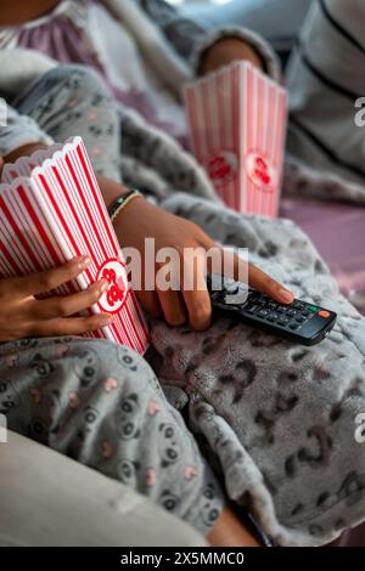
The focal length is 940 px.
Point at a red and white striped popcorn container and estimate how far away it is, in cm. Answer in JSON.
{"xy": [240, 135], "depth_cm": 110.5}
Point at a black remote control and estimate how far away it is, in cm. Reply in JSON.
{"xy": [271, 312], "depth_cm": 79.3}
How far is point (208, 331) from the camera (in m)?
0.815
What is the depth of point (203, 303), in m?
0.803
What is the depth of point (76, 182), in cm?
72.5
